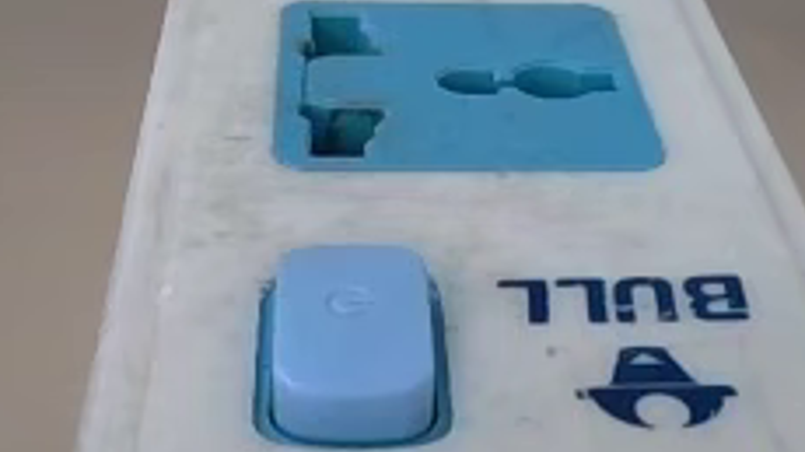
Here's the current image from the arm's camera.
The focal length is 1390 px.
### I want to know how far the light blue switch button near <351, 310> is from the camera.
about 8.9 cm

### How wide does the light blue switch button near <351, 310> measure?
about 1.0 cm

